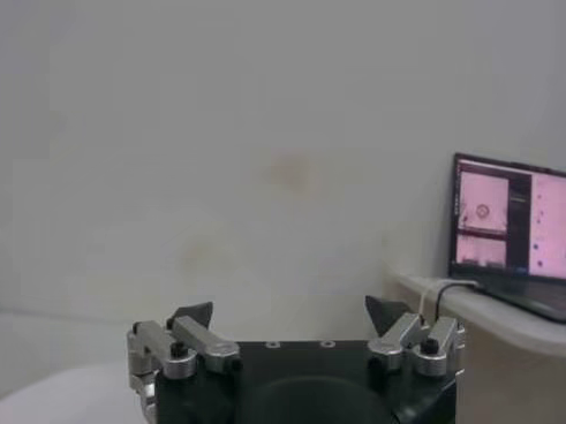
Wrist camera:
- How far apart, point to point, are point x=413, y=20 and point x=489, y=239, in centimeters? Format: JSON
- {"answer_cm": 47.1}
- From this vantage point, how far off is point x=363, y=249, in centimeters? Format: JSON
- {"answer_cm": 77.3}
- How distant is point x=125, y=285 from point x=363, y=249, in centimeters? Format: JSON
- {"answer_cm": 46.5}
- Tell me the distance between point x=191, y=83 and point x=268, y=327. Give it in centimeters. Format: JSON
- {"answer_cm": 48.7}
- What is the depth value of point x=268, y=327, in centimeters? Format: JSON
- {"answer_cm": 74.0}
